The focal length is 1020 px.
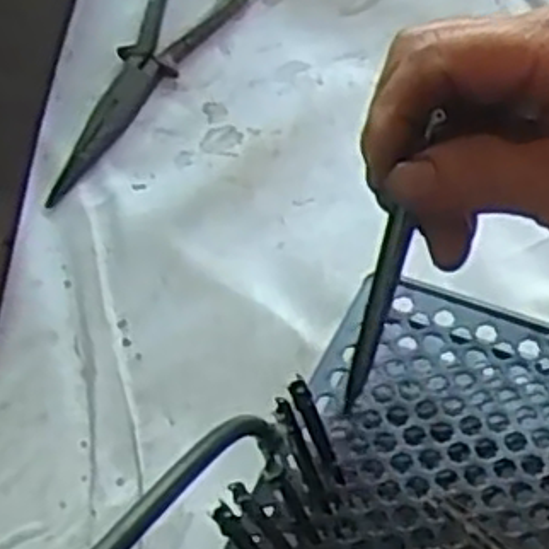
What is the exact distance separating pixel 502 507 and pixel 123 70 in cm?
33.9

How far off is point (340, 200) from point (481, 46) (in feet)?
0.822

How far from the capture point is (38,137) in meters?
0.550

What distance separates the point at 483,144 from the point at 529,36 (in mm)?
32

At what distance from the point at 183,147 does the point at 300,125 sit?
0.210 ft

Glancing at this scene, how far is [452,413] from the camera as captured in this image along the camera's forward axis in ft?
1.226

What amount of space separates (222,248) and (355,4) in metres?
0.175

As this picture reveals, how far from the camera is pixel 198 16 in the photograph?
1.997ft

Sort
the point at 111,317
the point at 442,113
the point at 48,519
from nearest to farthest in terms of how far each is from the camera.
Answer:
the point at 442,113
the point at 48,519
the point at 111,317

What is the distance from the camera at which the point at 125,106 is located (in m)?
0.565

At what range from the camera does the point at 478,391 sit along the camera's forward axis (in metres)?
0.377

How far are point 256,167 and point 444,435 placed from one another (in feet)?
0.710

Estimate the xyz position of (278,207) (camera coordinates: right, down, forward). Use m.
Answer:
(0.003, -0.034, 0.526)

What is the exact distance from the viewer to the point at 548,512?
34.5 centimetres

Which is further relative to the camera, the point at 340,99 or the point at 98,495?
the point at 340,99

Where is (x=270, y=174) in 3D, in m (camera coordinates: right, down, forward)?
(-0.001, -0.052, 0.535)

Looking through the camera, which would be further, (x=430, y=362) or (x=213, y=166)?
(x=213, y=166)

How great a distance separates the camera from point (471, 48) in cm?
27.2

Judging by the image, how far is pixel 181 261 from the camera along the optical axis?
51.7 centimetres

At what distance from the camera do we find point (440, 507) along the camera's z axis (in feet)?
1.154

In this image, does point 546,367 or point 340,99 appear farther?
point 340,99

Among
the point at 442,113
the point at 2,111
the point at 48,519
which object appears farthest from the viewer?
the point at 2,111

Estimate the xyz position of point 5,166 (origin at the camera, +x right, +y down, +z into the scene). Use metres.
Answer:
(-0.136, -0.055, 0.543)
